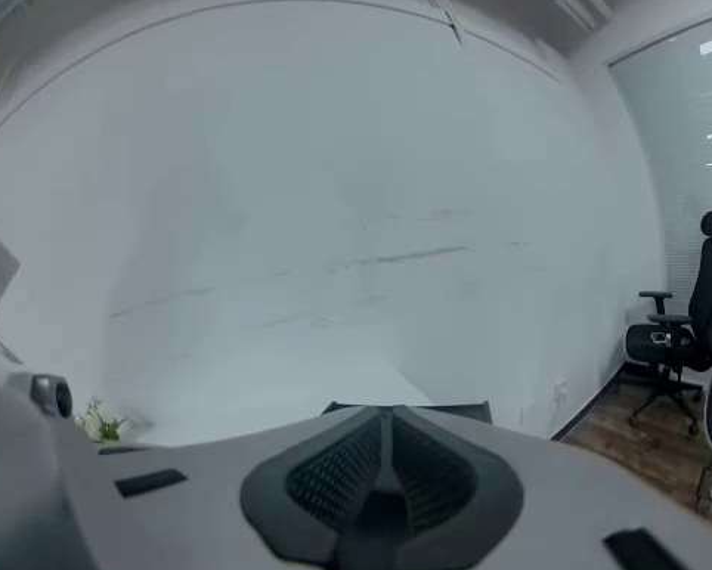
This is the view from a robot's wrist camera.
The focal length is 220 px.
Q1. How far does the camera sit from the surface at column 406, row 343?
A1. 56.7 cm

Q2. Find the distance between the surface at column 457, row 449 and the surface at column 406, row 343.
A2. 52.9 cm

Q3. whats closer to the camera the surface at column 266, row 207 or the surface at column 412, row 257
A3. The surface at column 266, row 207

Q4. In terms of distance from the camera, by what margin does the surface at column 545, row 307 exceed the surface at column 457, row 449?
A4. 64.1 cm

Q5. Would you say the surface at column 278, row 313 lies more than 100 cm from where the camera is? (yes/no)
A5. No

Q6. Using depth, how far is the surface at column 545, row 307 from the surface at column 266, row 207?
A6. 101.2 cm

